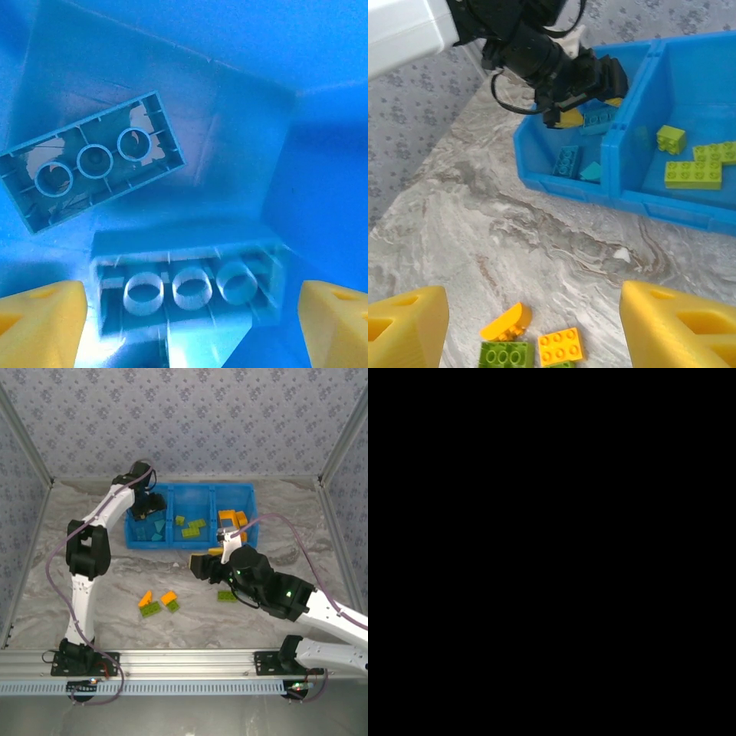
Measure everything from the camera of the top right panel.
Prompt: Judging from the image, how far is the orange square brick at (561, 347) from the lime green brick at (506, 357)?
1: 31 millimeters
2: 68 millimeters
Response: 2

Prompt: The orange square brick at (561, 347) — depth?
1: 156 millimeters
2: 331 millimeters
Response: 2

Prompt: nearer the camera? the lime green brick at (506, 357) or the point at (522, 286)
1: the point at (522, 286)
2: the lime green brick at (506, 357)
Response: 2

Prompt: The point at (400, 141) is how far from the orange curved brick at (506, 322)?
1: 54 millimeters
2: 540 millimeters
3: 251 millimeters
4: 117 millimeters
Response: 2

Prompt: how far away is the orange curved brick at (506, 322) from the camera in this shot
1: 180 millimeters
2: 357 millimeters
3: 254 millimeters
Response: 2

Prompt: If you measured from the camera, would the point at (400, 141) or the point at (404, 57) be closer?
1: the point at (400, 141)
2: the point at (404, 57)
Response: 2

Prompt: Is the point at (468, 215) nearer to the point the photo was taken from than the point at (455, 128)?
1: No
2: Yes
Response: 2

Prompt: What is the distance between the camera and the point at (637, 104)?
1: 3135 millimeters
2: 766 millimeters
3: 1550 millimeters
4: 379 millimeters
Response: 4

